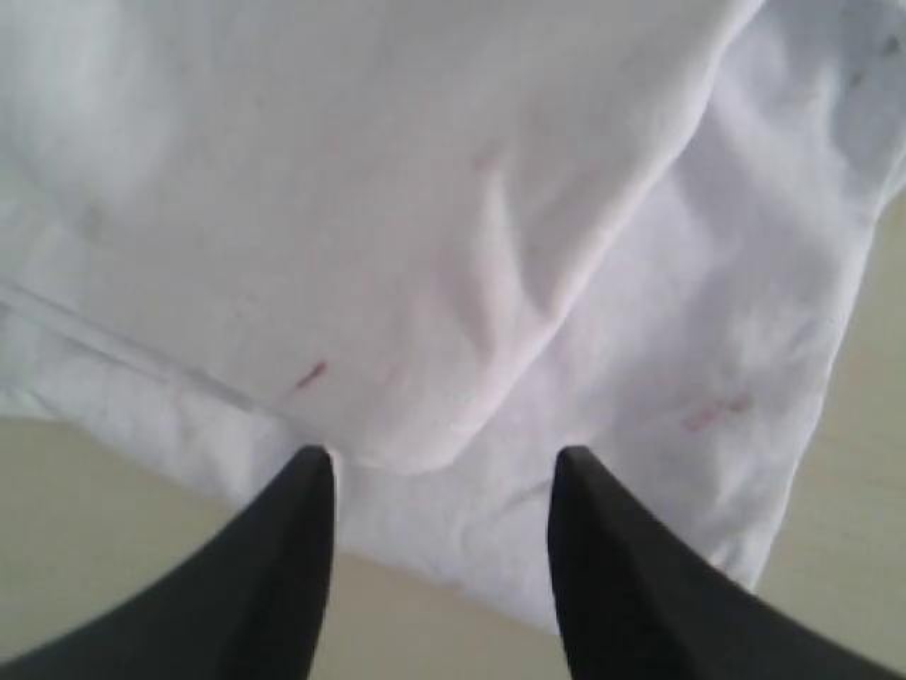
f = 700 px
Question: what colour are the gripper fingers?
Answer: black

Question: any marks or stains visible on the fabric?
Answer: Yes, there are a few reddish marks on it.

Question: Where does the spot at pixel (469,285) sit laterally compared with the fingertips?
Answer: 0.006 m to the right.

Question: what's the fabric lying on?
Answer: a flat tan surface

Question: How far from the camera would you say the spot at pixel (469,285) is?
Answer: About 0.181 m.

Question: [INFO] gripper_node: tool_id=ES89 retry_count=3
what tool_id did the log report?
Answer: The log reported tool_id ES89.

